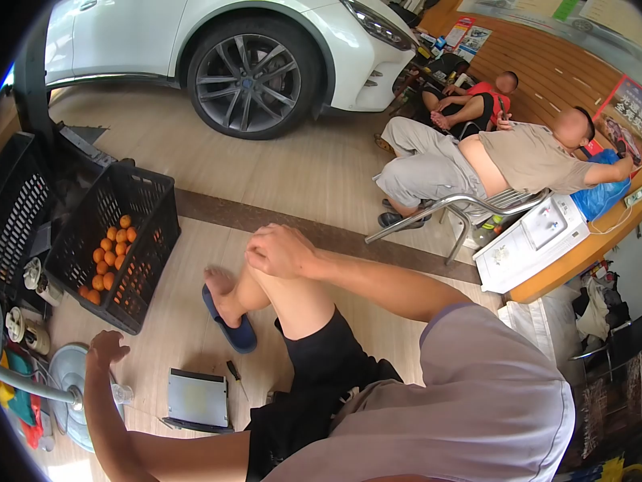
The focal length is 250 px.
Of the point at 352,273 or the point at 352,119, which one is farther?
the point at 352,119

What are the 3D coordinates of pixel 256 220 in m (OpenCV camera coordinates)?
(-0.283, -0.090, 1.045)

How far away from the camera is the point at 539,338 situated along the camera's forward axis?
1.00 meters

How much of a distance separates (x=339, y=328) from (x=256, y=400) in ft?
1.50

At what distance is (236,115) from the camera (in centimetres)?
116.9

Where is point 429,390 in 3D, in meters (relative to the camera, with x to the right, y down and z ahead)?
(0.131, 0.186, 0.242)

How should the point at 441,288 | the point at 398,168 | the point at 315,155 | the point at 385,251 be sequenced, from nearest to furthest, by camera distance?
the point at 441,288 → the point at 398,168 → the point at 385,251 → the point at 315,155

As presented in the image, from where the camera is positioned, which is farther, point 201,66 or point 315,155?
point 315,155

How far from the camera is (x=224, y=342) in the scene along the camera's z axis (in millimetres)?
718

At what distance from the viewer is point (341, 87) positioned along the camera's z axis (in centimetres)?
104.8

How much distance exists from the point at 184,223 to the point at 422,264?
1.19 metres

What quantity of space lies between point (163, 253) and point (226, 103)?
91.5 cm

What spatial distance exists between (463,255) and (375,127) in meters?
1.24

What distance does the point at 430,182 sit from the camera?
0.84 m

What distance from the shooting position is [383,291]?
37.0cm

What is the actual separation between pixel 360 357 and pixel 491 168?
3.009ft

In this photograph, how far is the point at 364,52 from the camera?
34.61 inches

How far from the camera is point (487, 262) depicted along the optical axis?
1276 millimetres

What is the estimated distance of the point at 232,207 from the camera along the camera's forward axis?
3.405 ft

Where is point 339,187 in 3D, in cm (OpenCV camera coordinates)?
(9.9, -29.9, 134.4)

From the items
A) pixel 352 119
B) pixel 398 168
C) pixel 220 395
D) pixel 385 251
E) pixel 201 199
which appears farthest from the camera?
pixel 352 119

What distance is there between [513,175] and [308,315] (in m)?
0.99

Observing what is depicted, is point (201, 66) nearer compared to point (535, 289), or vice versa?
point (201, 66)
